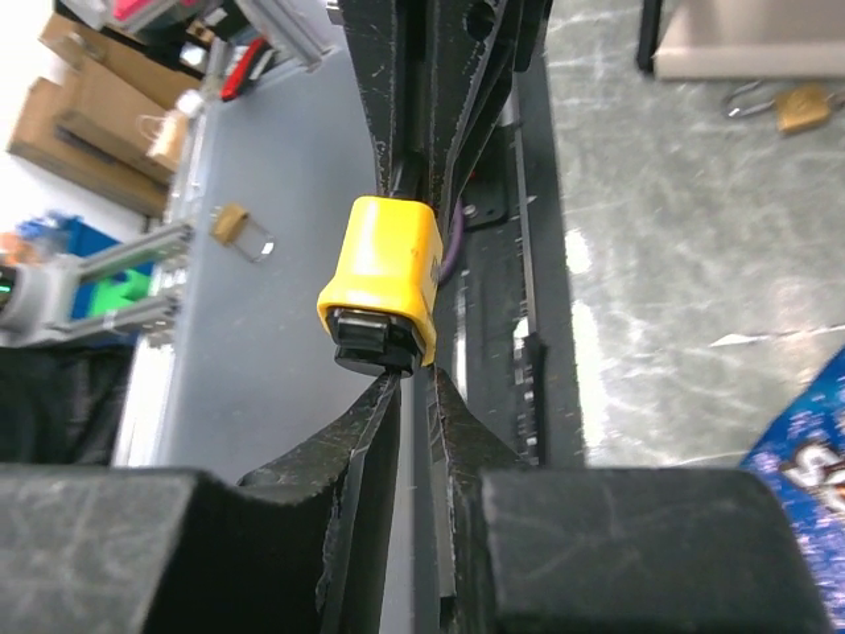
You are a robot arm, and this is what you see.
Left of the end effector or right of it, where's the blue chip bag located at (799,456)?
right
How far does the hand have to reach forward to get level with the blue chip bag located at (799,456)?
0.056 meters
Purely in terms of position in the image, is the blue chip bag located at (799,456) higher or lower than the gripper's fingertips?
lower
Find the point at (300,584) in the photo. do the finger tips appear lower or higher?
higher
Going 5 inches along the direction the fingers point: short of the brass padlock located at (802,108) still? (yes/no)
yes
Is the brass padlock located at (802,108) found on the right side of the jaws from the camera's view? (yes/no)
yes
